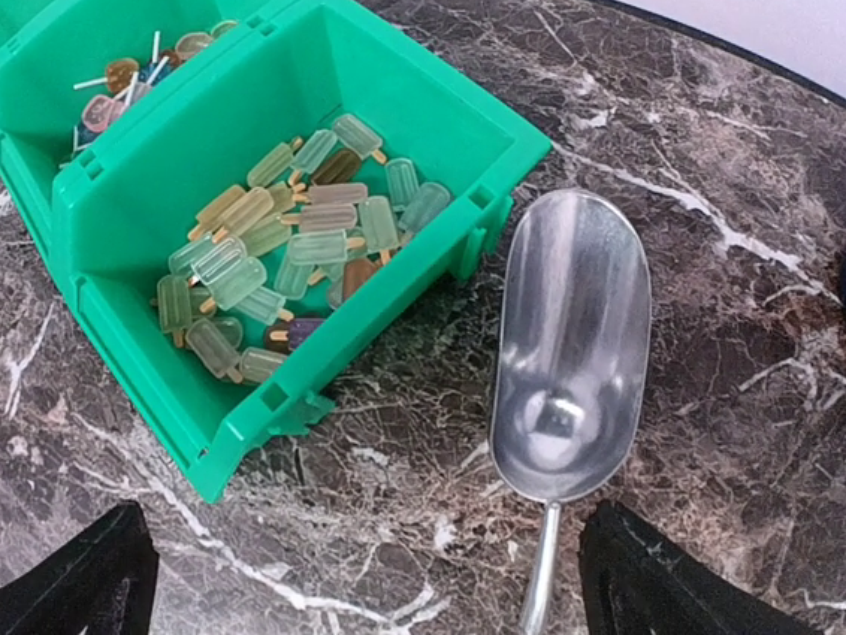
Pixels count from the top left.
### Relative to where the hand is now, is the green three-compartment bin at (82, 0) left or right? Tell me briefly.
Pretty sure it's left.

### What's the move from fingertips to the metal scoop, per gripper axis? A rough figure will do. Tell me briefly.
It needs 8 centimetres right, 0 centimetres up and 9 centimetres forward.

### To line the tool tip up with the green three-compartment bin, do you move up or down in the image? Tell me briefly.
Up from the camera's view.

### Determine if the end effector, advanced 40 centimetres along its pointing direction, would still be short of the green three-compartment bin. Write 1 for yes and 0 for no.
0

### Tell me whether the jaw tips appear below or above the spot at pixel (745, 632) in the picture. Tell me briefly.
The jaw tips appear above the spot at pixel (745, 632) in the picture.

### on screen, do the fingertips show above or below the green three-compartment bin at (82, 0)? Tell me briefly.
The fingertips appear below the green three-compartment bin at (82, 0) in the frame.

